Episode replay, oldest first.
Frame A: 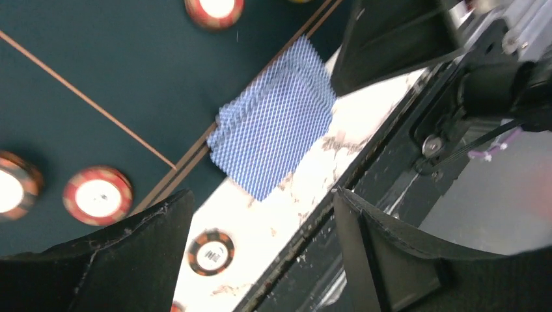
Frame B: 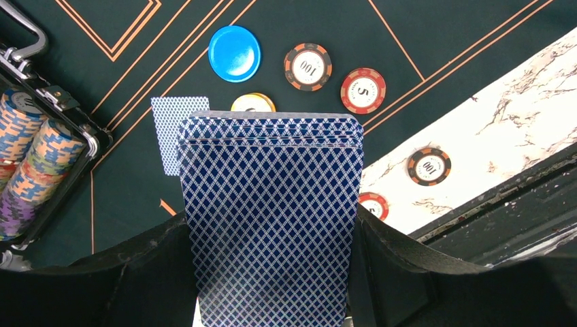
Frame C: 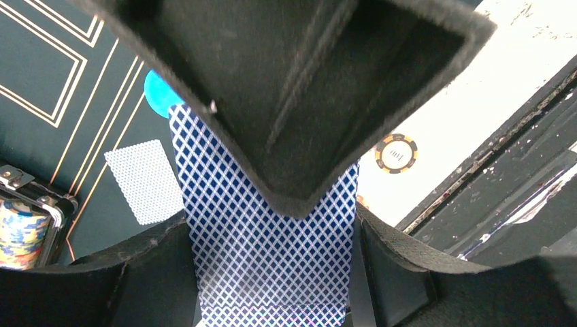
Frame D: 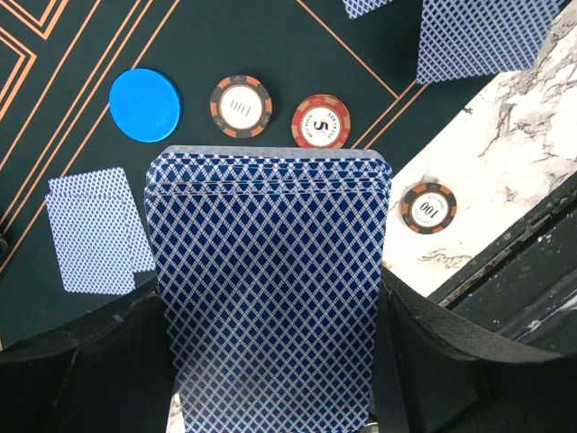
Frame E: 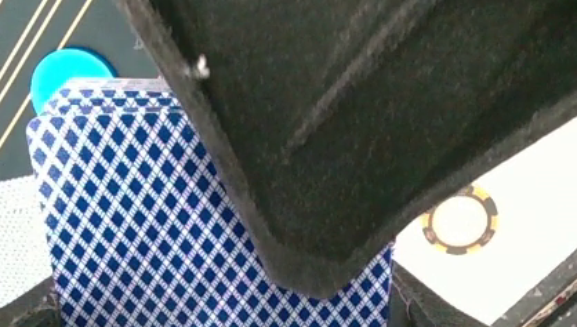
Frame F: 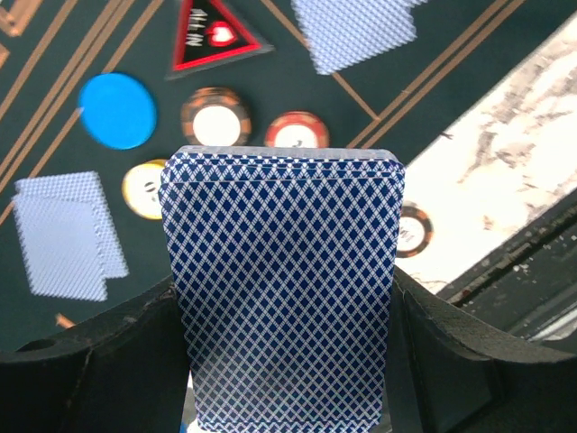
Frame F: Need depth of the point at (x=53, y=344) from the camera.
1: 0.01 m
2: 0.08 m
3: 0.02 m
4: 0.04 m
2: 0.08 m
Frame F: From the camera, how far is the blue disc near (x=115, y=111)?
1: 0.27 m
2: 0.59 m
1: 0.27 m
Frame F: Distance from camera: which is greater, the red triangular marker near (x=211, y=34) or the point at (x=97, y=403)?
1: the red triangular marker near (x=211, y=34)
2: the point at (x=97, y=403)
1: the red triangular marker near (x=211, y=34)
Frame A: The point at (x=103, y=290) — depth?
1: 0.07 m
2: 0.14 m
1: 0.07 m
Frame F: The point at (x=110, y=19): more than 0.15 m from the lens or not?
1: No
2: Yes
2: Yes
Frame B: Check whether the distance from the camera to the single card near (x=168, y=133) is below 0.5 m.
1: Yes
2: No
1: Yes
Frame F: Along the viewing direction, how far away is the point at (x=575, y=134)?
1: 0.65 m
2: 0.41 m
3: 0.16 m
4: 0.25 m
4: 0.25 m
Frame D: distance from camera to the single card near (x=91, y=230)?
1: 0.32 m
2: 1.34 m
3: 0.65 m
1: 0.32 m
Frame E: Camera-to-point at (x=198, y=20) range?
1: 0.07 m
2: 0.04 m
1: 0.07 m
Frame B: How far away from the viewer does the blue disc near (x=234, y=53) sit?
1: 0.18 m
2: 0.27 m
2: 0.27 m
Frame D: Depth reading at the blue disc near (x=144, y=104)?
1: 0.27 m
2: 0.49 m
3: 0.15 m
1: 0.27 m
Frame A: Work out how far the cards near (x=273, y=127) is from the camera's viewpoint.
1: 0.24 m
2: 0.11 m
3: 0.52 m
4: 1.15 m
1: 0.24 m
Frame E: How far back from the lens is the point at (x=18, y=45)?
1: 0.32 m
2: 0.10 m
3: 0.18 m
1: 0.32 m
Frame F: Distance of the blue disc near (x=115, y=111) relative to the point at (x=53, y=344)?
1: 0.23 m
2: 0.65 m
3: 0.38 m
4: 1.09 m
1: 0.23 m
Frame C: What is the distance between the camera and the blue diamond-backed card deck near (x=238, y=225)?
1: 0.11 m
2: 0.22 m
1: 0.11 m
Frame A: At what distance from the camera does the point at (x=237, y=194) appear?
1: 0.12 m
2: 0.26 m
2: 0.26 m
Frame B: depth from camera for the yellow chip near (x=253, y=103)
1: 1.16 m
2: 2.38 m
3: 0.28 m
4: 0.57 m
3: 0.28 m
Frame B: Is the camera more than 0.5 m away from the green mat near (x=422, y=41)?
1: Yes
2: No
2: No
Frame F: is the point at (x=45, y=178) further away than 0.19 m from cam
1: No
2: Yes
2: Yes
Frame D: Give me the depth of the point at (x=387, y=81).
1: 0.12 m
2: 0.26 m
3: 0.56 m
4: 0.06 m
2: 0.26 m
